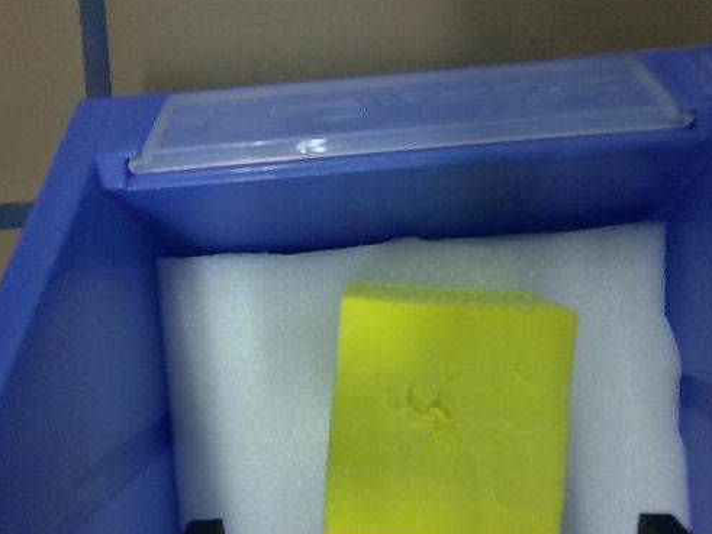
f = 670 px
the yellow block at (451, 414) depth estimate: 16.1 centimeters
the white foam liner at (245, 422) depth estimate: 22.6 centimeters
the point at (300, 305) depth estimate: 22.6 centimeters
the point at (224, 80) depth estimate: 26.0 centimeters
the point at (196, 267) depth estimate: 22.6 centimeters
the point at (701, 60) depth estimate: 20.0 centimeters
